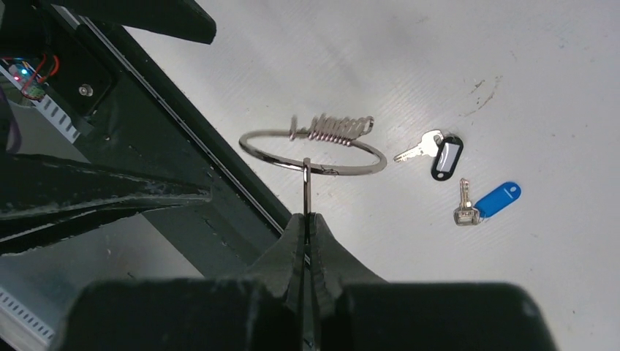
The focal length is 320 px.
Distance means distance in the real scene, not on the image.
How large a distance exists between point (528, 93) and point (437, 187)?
0.12m

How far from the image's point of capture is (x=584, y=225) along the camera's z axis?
317 millimetres

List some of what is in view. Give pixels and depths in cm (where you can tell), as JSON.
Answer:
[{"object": "black-headed key", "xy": [446, 156], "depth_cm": 31.2}, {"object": "blue-headed key", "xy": [497, 199], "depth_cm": 32.1}, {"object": "keyring", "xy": [253, 151]}]

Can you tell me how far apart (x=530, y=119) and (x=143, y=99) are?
39.8 cm

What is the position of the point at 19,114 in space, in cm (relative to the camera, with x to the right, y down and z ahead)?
(-36.2, -7.9, 38.9)

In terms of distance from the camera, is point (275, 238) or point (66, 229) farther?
point (275, 238)

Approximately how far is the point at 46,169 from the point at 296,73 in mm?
254

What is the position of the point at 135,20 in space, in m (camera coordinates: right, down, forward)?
(-0.086, -0.078, 0.155)

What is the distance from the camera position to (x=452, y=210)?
1.104 ft

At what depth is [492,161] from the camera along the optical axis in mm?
310

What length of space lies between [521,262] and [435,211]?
0.368 feet

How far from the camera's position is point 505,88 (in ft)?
0.94

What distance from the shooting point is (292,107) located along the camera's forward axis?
32.5cm

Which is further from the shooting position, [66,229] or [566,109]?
[566,109]

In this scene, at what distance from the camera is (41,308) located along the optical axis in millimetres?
518

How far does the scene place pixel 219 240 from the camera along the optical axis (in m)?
0.40

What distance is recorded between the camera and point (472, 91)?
290mm

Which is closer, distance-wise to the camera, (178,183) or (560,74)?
(178,183)
